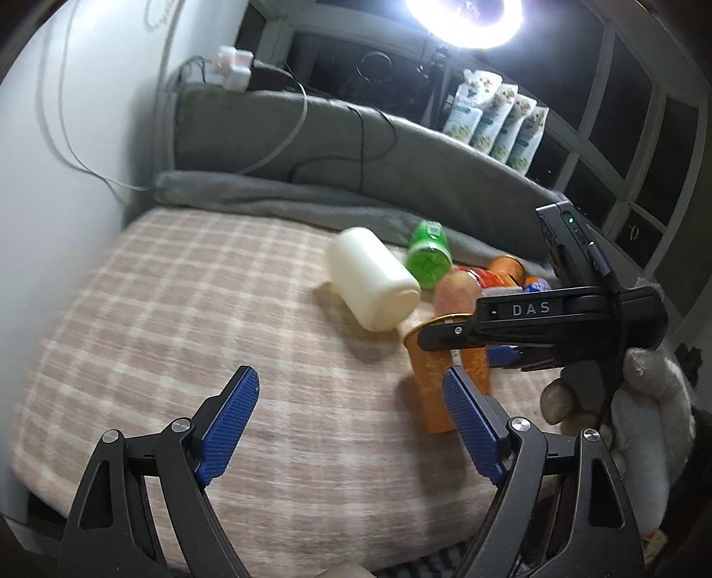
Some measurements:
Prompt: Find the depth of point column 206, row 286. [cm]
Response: 26.6 centimetres

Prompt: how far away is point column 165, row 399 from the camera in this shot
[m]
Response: 0.164 metres

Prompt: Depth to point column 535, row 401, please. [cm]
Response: 26.0 centimetres

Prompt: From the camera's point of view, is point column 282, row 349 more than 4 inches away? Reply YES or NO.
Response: YES

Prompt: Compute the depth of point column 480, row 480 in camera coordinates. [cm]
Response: 17.7 centimetres

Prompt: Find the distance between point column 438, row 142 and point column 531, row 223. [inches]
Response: 11.1 inches

